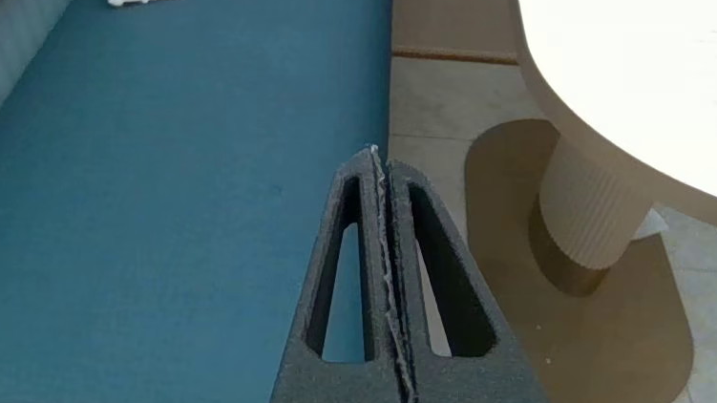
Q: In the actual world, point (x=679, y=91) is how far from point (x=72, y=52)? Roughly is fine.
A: Approximately 82 cm.
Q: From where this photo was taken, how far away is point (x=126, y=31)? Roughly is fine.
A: 95 cm from the camera.
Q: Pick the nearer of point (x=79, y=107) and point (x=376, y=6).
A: Point (x=79, y=107) is nearer the lens.
